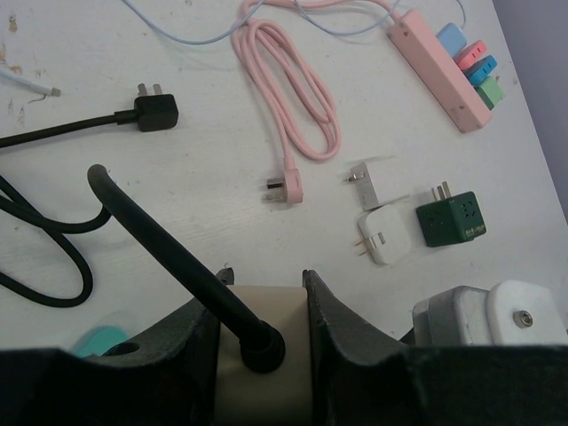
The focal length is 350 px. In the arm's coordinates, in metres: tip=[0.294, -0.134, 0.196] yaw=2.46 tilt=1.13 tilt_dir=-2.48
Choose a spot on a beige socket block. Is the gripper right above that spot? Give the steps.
Beige socket block: pixel (251, 398)
Where the gripper would land: (187, 286)
Offset right in the image ≈ -0.020 m (as if seen from straight overhead; perspective puts the point's pixel right of the landing spot)
Offset up in the image ≈ -0.038 m
Image right, in the arm's axes = (cos(yaw), sin(yaw)) = (cos(2.46), sin(2.46)) = (-0.777, 0.630)
Image up, in the arm's axes = (-sin(yaw), cos(yaw)) = (-0.630, -0.777)
Move = offset right × image right + offset up × image up = -0.020 × (-0.777, 0.630) + (-0.038) × (-0.630, -0.777) = (0.039, 0.017) m
Target = tip + move = (0.294, -0.134) + (0.039, 0.017) = (0.333, -0.117) m
Distance to move = √(0.039² + 0.017²) = 0.043 m
Lined up (within 0.02 m)? 0.043 ≥ 0.02, so no
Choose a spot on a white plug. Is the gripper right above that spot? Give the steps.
White plug: pixel (385, 234)
Where the gripper would land: (187, 286)
Offset right in the image ≈ 0.223 m
Offset up in the image ≈ 0.065 m
Image right, in the arm's axes = (cos(yaw), sin(yaw)) = (cos(2.46), sin(2.46)) = (-0.777, 0.630)
Image up, in the arm's axes = (-sin(yaw), cos(yaw)) = (-0.630, -0.777)
Move = offset right × image right + offset up × image up = 0.223 × (-0.777, 0.630) + 0.065 × (-0.630, -0.777) = (-0.214, 0.090) m
Target = tip + move = (0.294, -0.134) + (-0.214, 0.090) = (0.080, -0.044) m
Distance to move = √((-0.214)² + 0.090²) = 0.232 m
Lined up (within 0.02 m)? 0.232 ≥ 0.02, so no
